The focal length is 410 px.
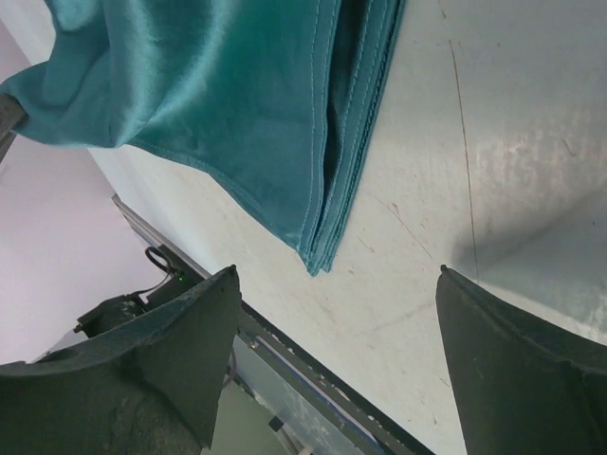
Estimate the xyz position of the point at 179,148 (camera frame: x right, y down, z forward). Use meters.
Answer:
(-0.071, -0.046, 0.243)

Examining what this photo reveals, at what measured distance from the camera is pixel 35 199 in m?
0.72

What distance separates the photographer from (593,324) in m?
0.11

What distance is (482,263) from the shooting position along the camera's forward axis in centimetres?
13.4

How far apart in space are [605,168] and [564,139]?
1.1cm

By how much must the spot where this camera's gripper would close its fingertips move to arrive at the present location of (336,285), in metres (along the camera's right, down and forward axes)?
(0.007, 0.017, 0.091)

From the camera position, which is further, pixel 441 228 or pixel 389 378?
pixel 389 378

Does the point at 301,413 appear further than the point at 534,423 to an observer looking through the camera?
Yes

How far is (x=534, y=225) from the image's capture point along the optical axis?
109 mm

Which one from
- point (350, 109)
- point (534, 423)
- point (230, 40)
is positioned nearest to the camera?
point (534, 423)

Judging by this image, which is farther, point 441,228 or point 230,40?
point 230,40

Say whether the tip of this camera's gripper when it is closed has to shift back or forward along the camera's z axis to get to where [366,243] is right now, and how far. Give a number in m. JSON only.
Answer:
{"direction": "forward", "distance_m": 0.036}

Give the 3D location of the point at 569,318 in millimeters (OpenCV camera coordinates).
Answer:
(82, 28, 118)

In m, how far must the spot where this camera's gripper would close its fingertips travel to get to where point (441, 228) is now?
0.04

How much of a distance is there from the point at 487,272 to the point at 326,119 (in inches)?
3.06

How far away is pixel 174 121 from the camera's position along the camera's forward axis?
0.740 ft

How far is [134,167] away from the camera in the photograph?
48.2cm

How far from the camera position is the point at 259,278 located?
0.36 m

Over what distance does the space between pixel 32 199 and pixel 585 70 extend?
2.685 ft

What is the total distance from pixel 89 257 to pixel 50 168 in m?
0.18

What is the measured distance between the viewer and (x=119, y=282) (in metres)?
0.87

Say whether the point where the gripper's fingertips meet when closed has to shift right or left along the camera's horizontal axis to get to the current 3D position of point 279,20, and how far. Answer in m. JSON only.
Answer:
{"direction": "left", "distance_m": 0.021}

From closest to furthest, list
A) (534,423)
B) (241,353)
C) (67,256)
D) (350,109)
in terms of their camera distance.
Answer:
(534,423), (350,109), (241,353), (67,256)

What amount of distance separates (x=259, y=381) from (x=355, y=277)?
59.9 centimetres

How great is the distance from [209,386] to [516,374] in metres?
0.08

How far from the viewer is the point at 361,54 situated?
0.12 meters

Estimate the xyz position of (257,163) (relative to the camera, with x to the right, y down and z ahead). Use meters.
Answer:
(-0.022, -0.032, 0.207)
